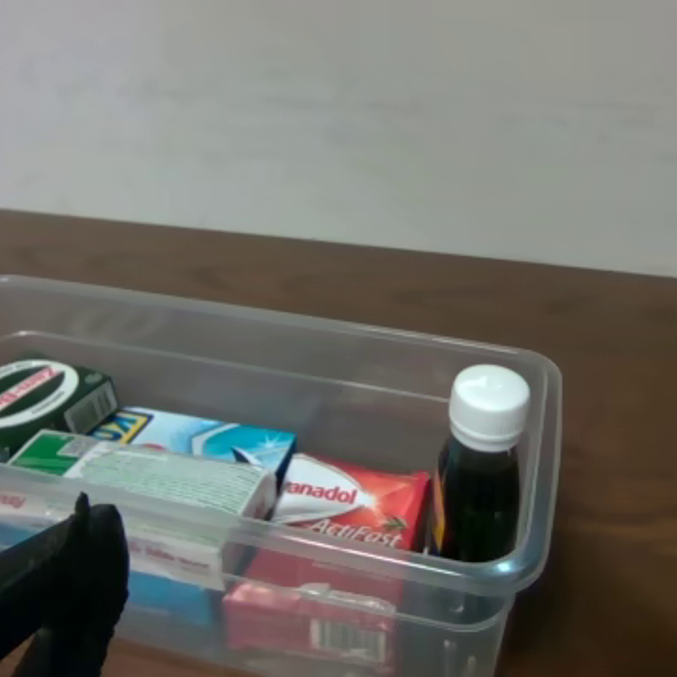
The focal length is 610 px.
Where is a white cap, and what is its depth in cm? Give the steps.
Location: (489, 401)
Opposite edges: (489, 365), (489, 450)
Size in the image = 450 - 365 = 85 px
Physical size ~ 3.3 cm
Depth = focal length * physical size / size in the image = 610 * 3.3 / 85 = 23.7 cm
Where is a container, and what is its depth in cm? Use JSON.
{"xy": [343, 382], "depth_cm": 32.5}
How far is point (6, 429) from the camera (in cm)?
29.6
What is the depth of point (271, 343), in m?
0.326
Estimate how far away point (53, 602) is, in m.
0.077
